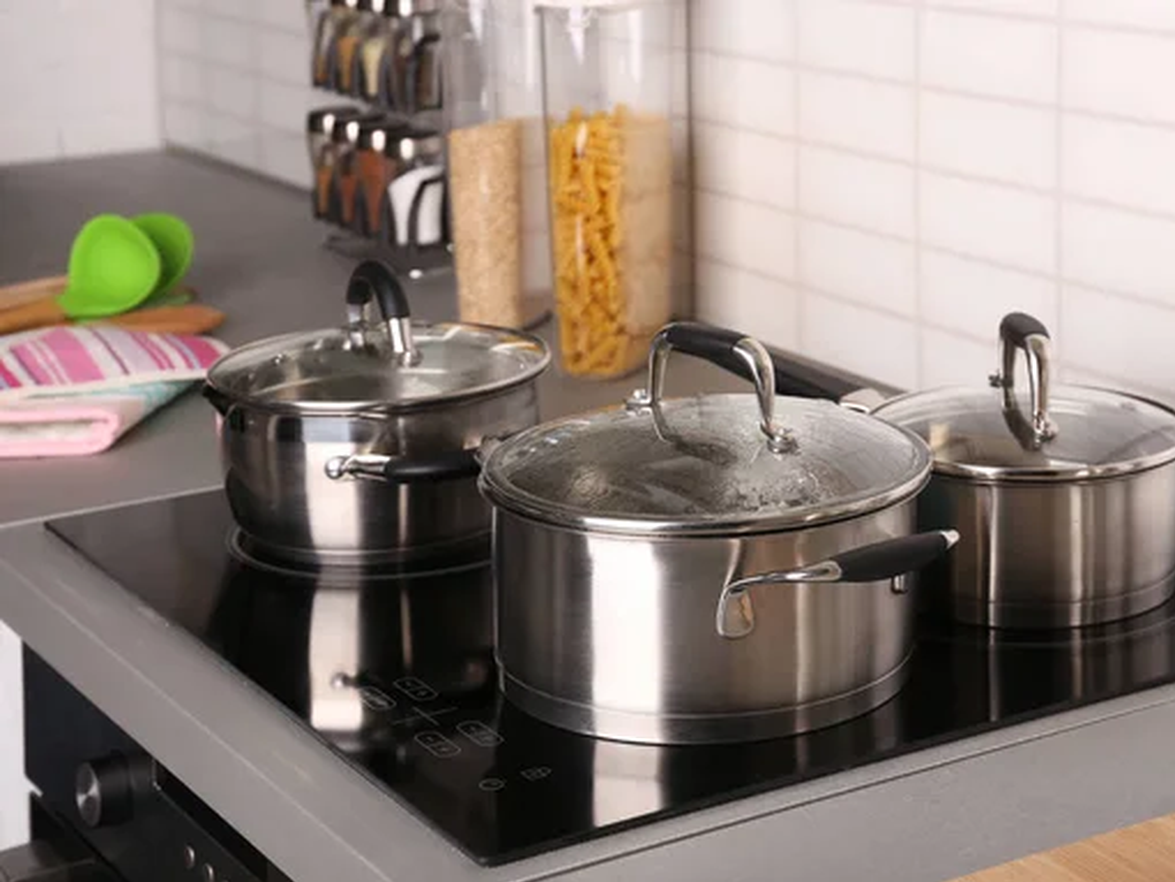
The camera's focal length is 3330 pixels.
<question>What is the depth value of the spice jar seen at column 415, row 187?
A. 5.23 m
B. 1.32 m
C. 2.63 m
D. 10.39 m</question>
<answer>C</answer>
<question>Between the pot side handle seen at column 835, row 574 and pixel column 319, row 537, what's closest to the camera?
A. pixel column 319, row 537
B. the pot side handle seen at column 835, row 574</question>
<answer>B</answer>
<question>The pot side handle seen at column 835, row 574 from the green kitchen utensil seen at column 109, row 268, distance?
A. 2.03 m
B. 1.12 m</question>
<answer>B</answer>
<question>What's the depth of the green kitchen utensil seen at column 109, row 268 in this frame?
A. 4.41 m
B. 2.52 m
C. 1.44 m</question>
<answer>B</answer>
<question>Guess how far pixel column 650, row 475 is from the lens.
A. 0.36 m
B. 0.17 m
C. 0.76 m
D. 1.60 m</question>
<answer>D</answer>
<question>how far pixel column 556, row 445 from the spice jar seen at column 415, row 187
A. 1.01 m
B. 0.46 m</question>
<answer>A</answer>
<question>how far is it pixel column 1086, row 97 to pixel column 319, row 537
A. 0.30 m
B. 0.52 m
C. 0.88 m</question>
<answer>B</answer>
